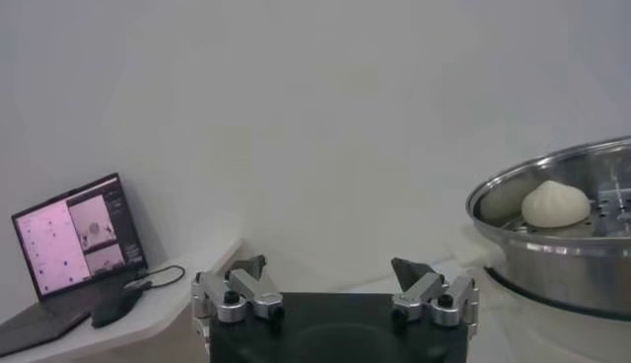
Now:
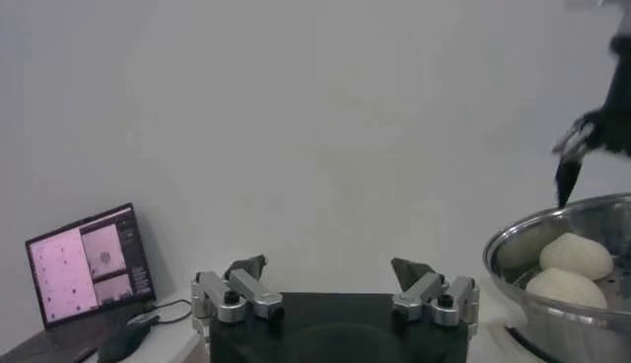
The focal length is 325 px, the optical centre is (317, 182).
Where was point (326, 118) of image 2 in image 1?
[312, 80]
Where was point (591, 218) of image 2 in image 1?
[571, 166]
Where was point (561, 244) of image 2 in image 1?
[543, 191]
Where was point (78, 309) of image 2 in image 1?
[71, 280]
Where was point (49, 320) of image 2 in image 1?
[43, 292]
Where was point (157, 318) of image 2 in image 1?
[149, 283]
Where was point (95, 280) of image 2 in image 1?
[85, 251]
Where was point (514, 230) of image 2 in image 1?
[497, 180]
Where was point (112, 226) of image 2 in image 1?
[99, 197]
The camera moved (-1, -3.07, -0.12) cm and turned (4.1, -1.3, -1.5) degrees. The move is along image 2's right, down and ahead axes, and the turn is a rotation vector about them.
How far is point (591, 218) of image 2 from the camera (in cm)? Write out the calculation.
Same point in image 1: (571, 166)
Lens distortion: small
With the camera's turn undone = (571, 166) rotated by (-4.1, 1.3, 1.5) degrees = (583, 196)
Shift in y = 196 - 218 = -22 px
Pixels from centre = 196 - 182 = 14 px
Depth = (focal length * move down - pixels from centre * move ahead) / shift = (325 * (-3.07) - 14 * (-0.12)) / (-22) = (-997.75 - (-1.68)) / (-22) = -996.07 / (-22) = 45.3 cm
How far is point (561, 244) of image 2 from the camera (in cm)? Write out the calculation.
Same point in image 1: (543, 191)
Lens distortion: small
With the camera's turn undone = (543, 191) rotated by (-4.1, 1.3, 1.5) degrees = (555, 221)
Shift in y = 221 - 244 = -23 px
Pixels from centre = 221 - 182 = 39 px
Depth = (focal length * move down - pixels from centre * move ahead) / shift = (325 * (-3.07) - 39 * (-0.12)) / (-23) = (-997.75 - (-4.68)) / (-23) = -993.07 / (-23) = 43.2 cm
